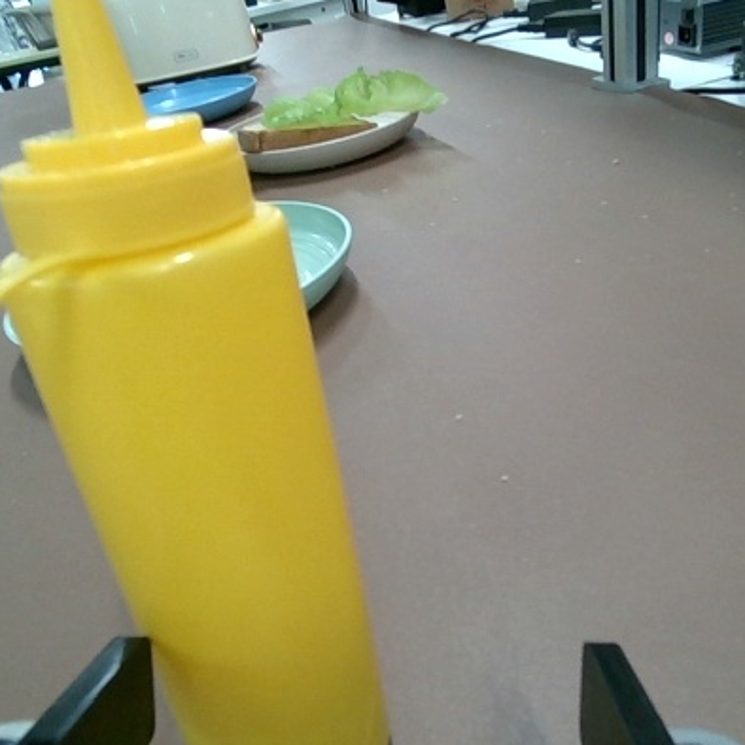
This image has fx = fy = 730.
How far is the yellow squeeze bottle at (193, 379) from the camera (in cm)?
10.7
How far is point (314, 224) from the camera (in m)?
0.466
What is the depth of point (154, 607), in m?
0.126
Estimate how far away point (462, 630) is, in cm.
21.1
